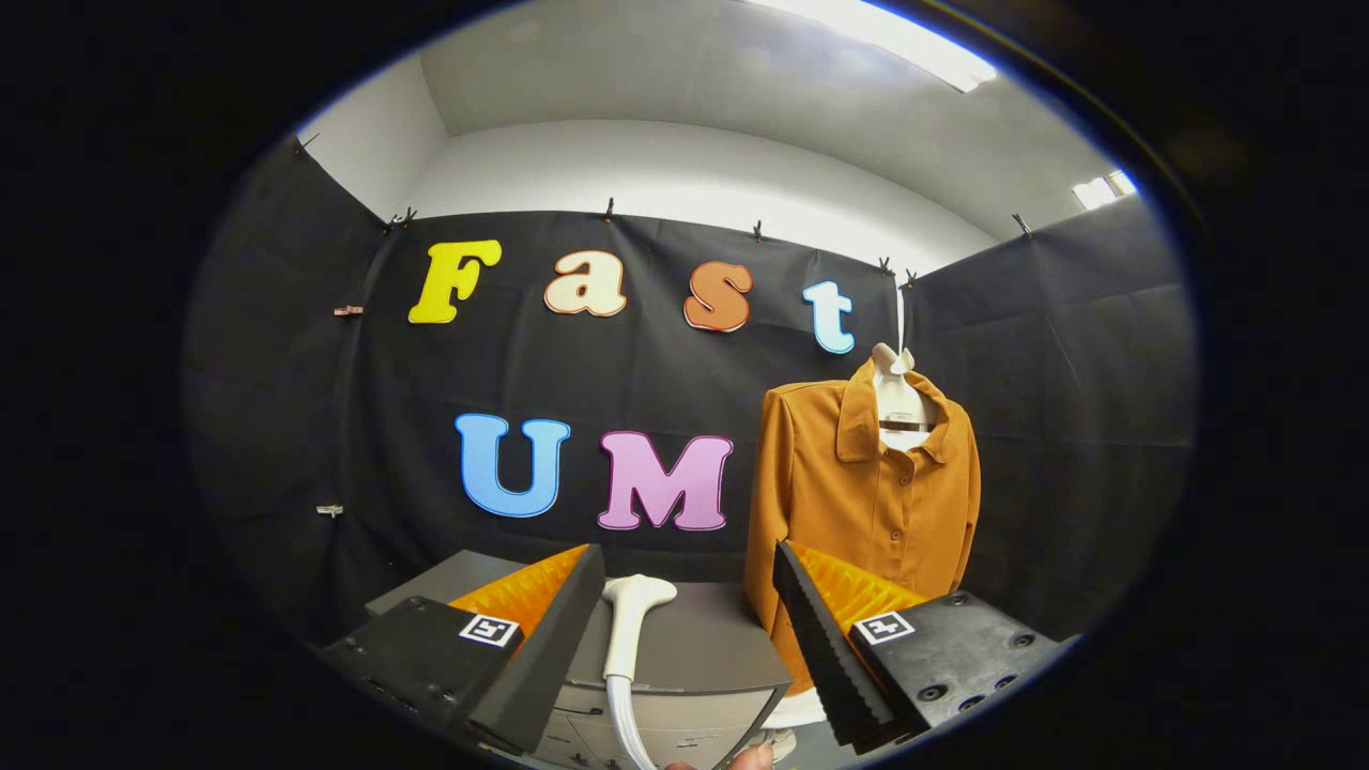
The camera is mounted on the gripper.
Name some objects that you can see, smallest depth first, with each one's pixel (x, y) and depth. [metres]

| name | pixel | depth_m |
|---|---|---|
| orange shirt | [826, 480] | 0.430 |
| white clothes hanger | [906, 417] | 0.467 |
| yellow letter F | [445, 274] | 0.772 |
| blue letter U | [481, 433] | 0.788 |
| purple letter M | [636, 467] | 0.890 |

